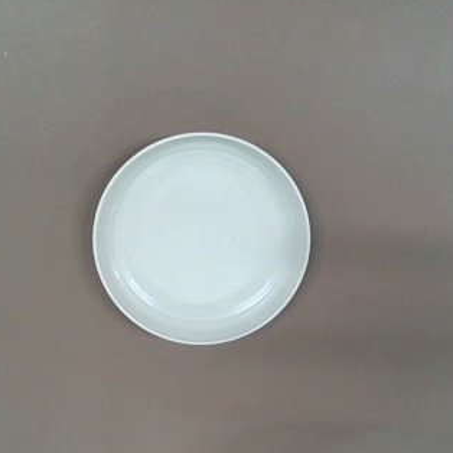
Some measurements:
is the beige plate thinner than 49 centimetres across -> yes
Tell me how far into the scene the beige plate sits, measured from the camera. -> 52.9 centimetres
